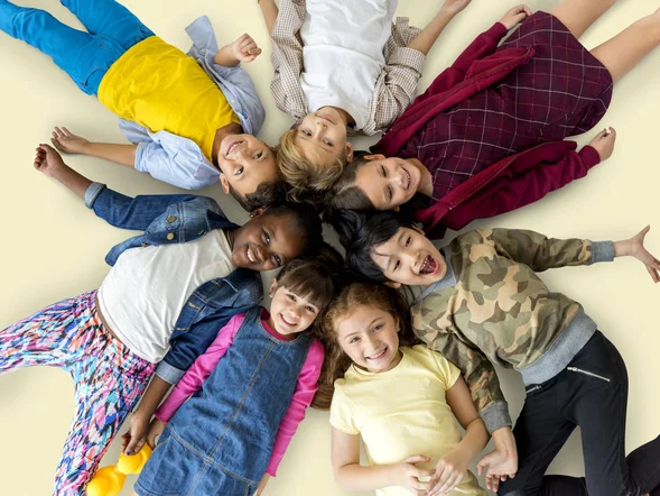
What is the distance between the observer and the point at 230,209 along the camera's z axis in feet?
4.50

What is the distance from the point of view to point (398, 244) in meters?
1.11

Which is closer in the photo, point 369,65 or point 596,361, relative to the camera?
point 596,361

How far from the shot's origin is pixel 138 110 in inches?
50.1

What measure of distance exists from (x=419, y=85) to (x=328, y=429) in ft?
3.21

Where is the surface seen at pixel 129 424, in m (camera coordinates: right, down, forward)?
(-0.52, 0.46, 1.27)

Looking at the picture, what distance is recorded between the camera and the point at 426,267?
1.11 metres

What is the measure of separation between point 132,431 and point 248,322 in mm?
383

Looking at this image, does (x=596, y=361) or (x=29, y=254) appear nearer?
(x=596, y=361)

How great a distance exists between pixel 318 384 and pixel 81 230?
761 mm

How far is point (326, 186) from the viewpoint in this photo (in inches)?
47.2

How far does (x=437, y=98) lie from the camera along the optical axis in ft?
4.09

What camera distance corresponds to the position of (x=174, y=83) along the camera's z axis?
4.17 feet

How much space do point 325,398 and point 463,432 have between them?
0.35m

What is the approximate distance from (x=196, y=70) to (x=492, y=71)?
77 centimetres

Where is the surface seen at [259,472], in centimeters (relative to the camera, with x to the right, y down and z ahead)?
(-17, 54, 118)

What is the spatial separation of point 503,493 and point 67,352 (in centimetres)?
110

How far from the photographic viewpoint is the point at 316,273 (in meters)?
1.16

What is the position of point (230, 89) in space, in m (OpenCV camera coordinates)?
(-0.27, -0.42, 1.30)

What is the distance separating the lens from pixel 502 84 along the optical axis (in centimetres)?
122
